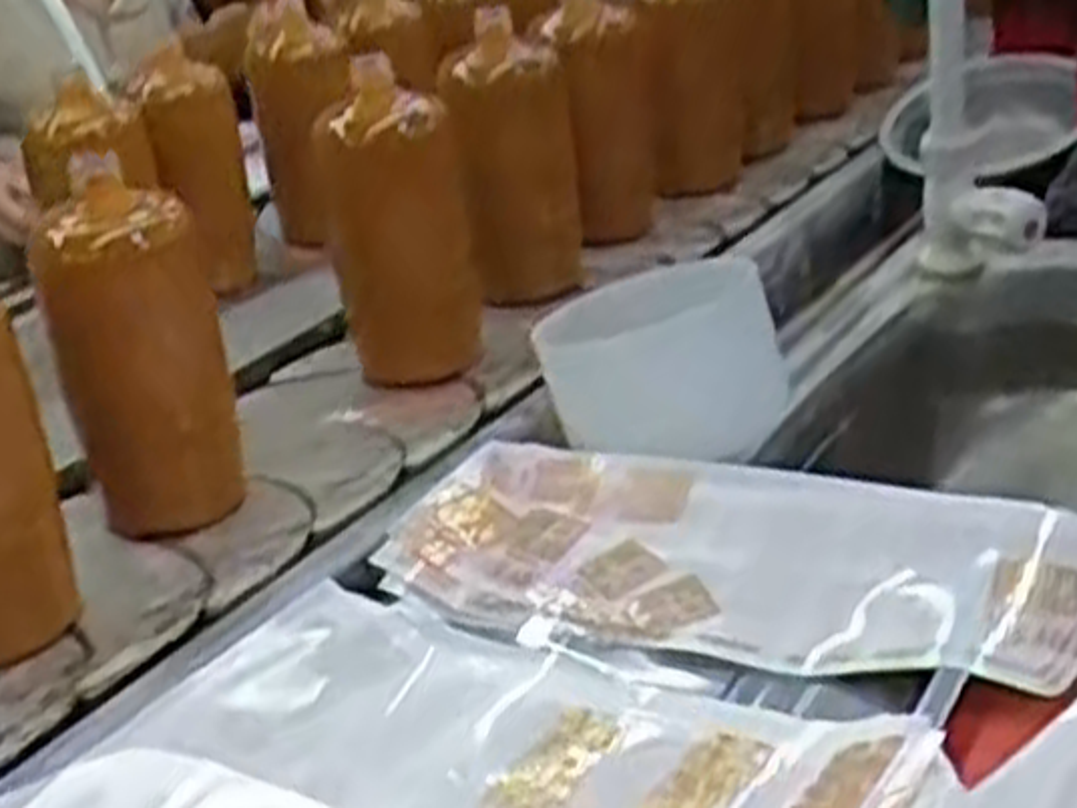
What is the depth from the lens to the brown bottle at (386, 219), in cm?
92.9
